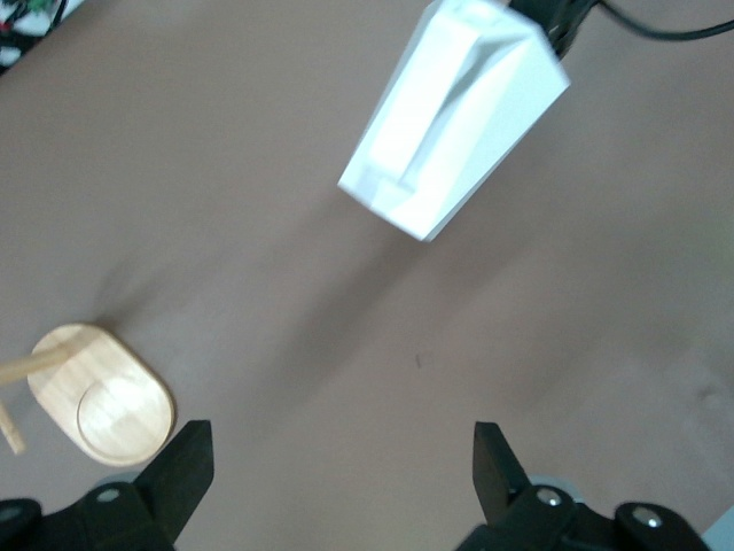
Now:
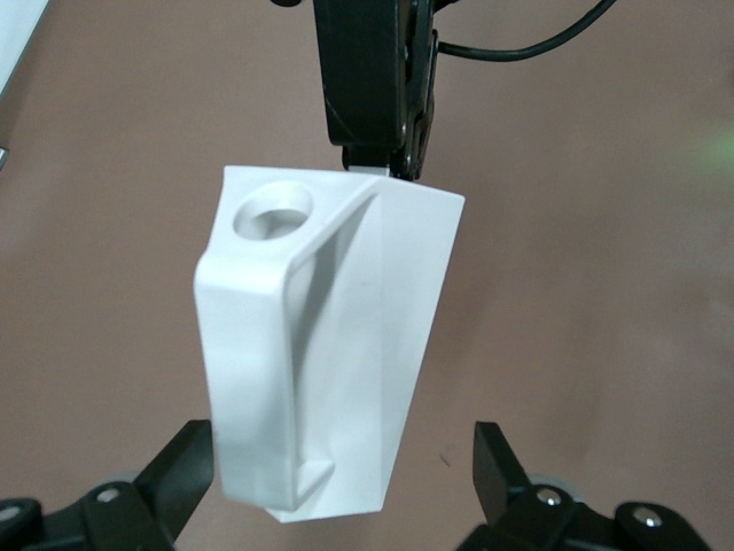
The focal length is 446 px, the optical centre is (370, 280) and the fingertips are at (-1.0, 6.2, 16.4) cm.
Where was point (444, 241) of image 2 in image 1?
[535, 105]
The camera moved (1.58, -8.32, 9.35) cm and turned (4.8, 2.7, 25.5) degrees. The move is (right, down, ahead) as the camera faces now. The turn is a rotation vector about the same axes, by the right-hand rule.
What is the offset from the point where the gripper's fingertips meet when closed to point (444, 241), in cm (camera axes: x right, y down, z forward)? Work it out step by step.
Match in image 1: (535, 105)
Lens distortion: small
Without the rotation = (535, 105) rotated by (-4.8, -2.7, -25.5) degrees = (428, 101)
Shift in y = 101 - 241 = -140 px
Pixels from centre = 101 - 280 = -179 px
Depth = (focal length * move down - pixels from centre * move ahead) / shift = (446 * (-8.32) - (-179) * 9.35) / (-140) = (-3710.72 - (-1673.65)) / (-140) = -2037.07 / (-140) = 14.6 cm
Right of the camera = (x - centre x) * depth / focal length = (444 - 370) * 14.6 / 446 = 2.4 cm
Down from the camera = (y - centre y) * depth / focal length = (241 - 280) * 14.6 / 446 = -1.3 cm
Offset = (right, down, depth) - fingertips = (2.4, -1.3, 14.6) - (-1.0, 6.2, 16.4) = (3.4, -7.5, -1.8) cm
Between the fingers? no
